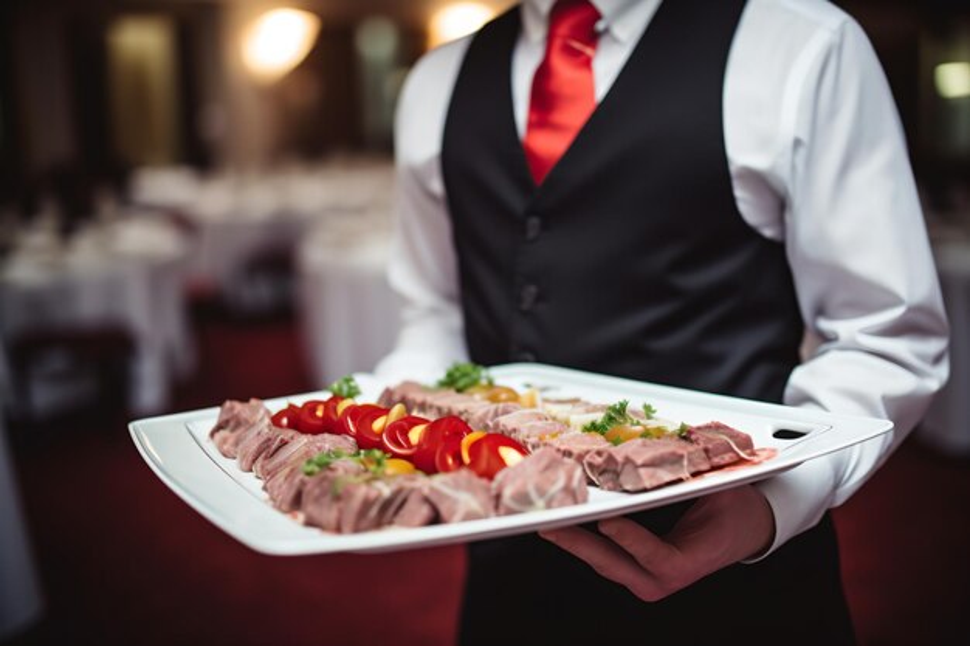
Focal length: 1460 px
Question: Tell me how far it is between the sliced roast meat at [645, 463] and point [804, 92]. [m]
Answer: 0.319 metres

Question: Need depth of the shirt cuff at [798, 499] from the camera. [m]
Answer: 0.954 metres

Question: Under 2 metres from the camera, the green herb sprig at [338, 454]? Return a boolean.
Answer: True

